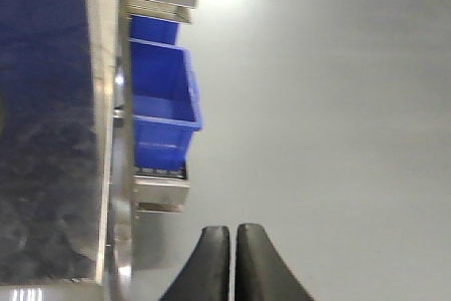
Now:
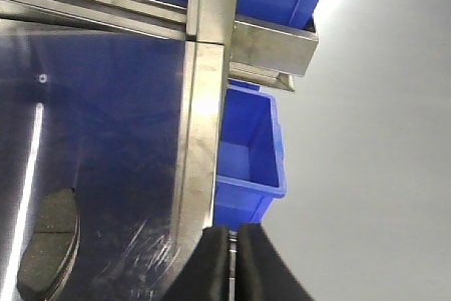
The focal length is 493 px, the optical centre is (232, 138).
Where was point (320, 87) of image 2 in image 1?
[235, 48]
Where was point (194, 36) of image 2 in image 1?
out of view
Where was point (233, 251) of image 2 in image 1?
on the gripper
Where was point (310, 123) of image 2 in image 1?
[228, 80]
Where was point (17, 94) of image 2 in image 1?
out of view
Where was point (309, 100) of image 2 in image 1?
[226, 60]
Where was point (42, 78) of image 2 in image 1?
out of view
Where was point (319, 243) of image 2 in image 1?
[243, 180]
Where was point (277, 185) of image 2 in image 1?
[194, 120]
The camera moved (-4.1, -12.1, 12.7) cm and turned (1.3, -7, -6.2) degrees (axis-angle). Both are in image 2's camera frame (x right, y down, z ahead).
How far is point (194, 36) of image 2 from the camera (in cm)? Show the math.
Same point in image 1: out of view, so can't triangulate
Depth by eye ≈ 67.9 cm
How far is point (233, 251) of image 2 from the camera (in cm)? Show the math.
Same point in image 1: it moves with the camera, so can't triangulate
Depth by eye ≈ 10.9 cm
